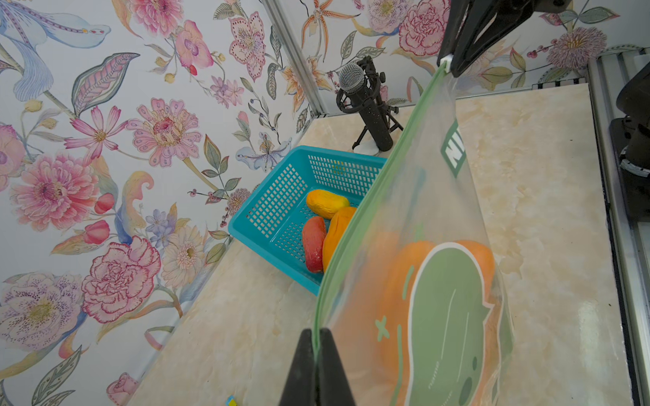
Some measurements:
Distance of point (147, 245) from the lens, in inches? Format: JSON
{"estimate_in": 21.3}
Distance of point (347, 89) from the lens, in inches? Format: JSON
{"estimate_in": 20.2}
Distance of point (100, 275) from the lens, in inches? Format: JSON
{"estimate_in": 18.8}
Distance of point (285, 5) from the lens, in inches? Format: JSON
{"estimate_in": 30.1}
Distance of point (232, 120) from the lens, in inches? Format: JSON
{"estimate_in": 27.3}
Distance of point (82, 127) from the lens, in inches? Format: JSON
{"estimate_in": 17.6}
